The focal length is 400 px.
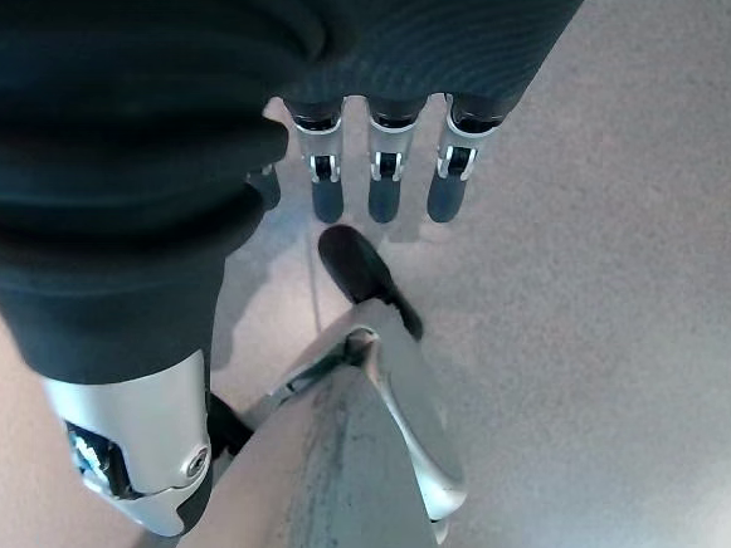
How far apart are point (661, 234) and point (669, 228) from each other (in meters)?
0.012

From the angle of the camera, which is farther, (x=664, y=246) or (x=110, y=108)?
(x=664, y=246)

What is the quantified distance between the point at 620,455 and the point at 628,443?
0.020 meters

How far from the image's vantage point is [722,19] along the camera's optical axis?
1.646 feet

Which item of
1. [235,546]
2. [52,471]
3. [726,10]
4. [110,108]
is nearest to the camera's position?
[110,108]

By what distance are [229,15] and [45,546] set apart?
0.914 meters

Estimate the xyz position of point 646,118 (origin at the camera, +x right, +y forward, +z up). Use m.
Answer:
(0.336, 0.514, 0.185)

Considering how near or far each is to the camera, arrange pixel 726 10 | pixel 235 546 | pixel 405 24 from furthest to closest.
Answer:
pixel 726 10 > pixel 235 546 > pixel 405 24

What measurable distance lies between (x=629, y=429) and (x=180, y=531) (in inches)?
24.47

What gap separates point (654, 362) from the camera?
1.759 feet

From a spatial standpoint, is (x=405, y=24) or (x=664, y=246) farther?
(x=664, y=246)

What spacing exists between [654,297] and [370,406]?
0.530m

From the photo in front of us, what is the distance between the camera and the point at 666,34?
50.7 centimetres

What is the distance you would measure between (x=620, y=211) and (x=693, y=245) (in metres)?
0.099

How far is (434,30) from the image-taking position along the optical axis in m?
0.080

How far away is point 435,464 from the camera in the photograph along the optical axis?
0.617ft

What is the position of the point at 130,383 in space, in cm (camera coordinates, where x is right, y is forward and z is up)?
(-4.3, 6.9, -2.0)

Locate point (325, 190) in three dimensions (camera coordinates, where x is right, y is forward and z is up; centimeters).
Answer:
(-1.9, 18.8, 3.9)

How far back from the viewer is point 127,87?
48 mm

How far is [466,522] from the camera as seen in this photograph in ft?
1.872

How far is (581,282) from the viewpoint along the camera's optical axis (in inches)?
20.96

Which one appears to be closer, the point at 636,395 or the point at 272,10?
the point at 272,10

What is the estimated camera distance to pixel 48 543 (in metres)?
0.612
